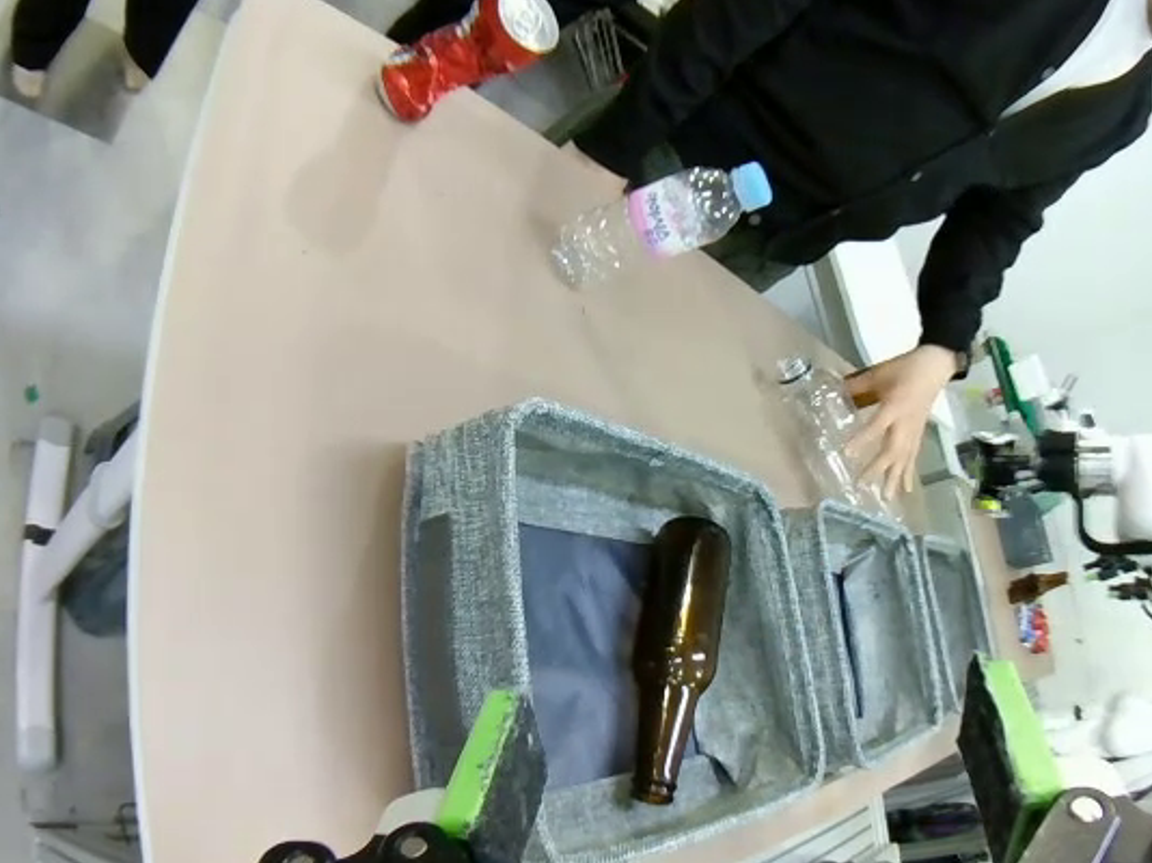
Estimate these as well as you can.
How long is the brown bottle, measured along its longest visible side (cm)? No need to be exact. 19
narrower than 8.9 cm, the brown bottle? Yes.
